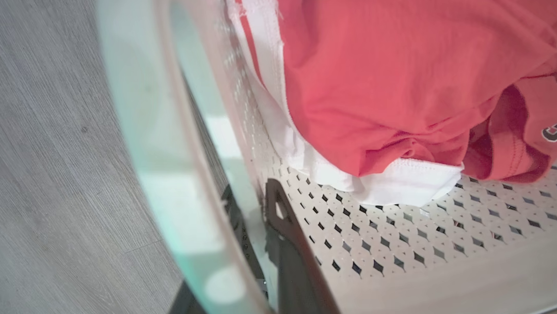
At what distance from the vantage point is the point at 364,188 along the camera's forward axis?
0.549ft

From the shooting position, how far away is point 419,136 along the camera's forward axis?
149 millimetres

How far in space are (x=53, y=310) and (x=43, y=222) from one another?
21.7 cm

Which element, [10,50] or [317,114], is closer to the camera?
[317,114]

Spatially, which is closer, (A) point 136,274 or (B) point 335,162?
(B) point 335,162

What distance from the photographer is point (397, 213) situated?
0.561 ft

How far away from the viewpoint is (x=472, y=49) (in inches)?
4.65

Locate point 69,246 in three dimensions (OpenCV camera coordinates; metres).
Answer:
(-0.389, 0.167, 0.437)

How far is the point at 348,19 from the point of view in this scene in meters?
0.111

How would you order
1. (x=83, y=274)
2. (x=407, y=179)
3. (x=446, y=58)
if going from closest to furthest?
(x=446, y=58)
(x=407, y=179)
(x=83, y=274)

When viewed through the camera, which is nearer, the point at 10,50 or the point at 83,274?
the point at 10,50

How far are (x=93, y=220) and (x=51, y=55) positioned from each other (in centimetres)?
27.8

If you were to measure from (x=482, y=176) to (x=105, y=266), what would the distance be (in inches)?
23.05

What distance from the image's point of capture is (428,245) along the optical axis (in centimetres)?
15.6

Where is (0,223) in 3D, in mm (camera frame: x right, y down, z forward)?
(-498, 120, 401)

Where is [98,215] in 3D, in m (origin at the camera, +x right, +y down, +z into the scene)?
(-0.321, 0.106, 0.426)

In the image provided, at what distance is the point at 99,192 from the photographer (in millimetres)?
412

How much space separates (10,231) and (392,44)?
0.641 meters

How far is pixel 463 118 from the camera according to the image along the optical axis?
0.149 meters

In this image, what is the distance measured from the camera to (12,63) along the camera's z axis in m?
0.330

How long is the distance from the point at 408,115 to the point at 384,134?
16 millimetres

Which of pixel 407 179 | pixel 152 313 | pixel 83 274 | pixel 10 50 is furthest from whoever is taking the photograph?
pixel 152 313

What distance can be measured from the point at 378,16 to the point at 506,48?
62 mm
